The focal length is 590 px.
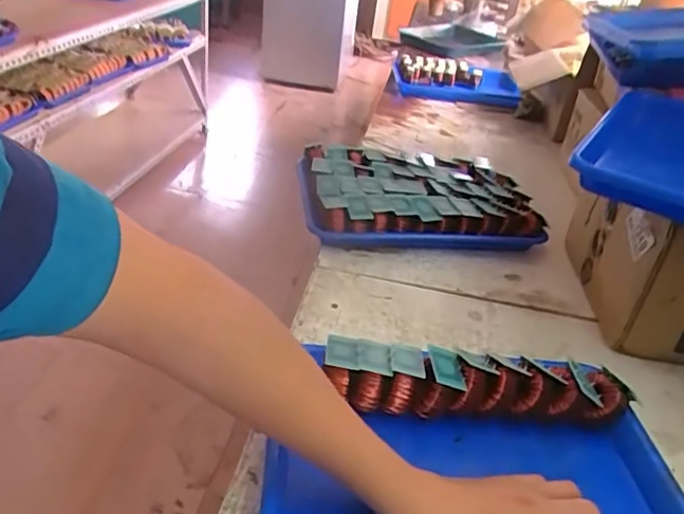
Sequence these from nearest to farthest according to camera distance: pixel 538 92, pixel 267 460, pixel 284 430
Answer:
pixel 284 430, pixel 267 460, pixel 538 92

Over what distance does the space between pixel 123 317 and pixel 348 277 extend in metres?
0.388

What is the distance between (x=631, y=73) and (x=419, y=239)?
0.430 meters

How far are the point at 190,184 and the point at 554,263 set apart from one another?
214.7 centimetres

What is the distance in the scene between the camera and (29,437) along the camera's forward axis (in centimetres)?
134.6

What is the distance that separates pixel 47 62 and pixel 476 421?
192.6 centimetres

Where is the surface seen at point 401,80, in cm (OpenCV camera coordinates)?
(14.9, -44.2, 148.3)

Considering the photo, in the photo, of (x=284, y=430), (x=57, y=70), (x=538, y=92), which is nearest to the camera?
(x=284, y=430)

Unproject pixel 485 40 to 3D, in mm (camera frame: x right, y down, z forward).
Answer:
(557, -837, 2289)

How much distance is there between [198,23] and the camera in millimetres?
2692

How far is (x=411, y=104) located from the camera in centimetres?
143.7

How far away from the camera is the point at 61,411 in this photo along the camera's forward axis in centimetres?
142.0

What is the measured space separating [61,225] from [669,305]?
589mm

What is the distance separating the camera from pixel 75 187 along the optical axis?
32.0 centimetres

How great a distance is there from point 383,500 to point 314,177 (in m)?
0.536

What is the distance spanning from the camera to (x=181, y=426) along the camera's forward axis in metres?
1.429

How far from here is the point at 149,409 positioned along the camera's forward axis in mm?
1463

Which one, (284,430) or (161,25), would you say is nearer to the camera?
(284,430)

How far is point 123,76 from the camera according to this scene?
2.259 m

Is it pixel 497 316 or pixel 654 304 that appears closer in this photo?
pixel 654 304

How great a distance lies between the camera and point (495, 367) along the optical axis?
1.730 ft

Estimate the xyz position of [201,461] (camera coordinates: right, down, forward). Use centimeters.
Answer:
(-32.4, 47.1, 134.6)

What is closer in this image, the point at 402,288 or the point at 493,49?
the point at 402,288
